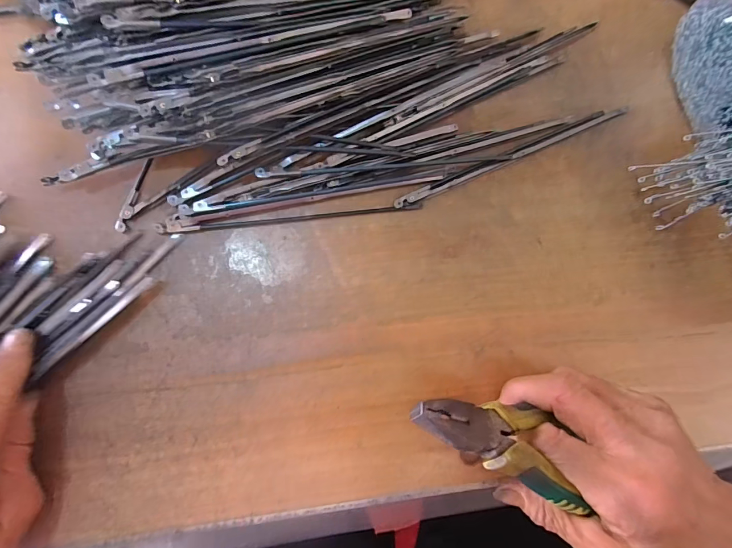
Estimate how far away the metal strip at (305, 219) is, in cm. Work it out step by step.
Edges: (158, 229), (420, 209)
True size ≈ 17.2 cm
Size in pixels = √((420 − 158)² + (229 − 209)²) = 263 px
Focal length ≈ 370 px
Distance from the camera = focal length × true size ÷ size in pixels = 370 × 17.2 ÷ 263 = 24.2 cm
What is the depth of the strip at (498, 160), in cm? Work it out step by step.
Edges: (394, 206), (621, 109)
True size ≈ 17.3 cm
Size in pixels = √((621 − 394)² + (206 − 109)²) = 247 px
Distance from the camera = focal length × true size ÷ size in pixels = 370 × 17.3 ÷ 247 = 25.9 cm
